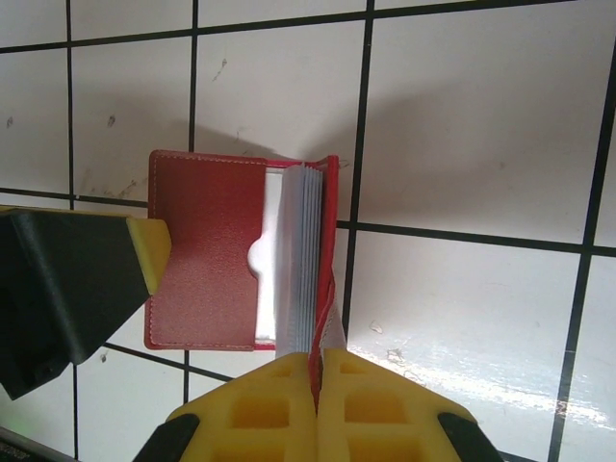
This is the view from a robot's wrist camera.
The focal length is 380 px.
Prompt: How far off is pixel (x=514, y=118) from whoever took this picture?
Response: about 16.1 centimeters

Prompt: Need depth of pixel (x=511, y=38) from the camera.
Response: about 15.8 centimeters

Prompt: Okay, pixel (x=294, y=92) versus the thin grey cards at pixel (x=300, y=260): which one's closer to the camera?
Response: the thin grey cards at pixel (x=300, y=260)

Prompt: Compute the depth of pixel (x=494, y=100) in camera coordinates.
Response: about 16.3 centimeters

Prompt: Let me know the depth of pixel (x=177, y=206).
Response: about 19.4 centimeters

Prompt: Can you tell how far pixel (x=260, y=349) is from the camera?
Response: about 20.9 centimeters

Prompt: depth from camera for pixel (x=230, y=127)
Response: about 21.0 centimeters

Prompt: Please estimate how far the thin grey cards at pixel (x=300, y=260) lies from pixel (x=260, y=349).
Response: about 9.5 centimeters

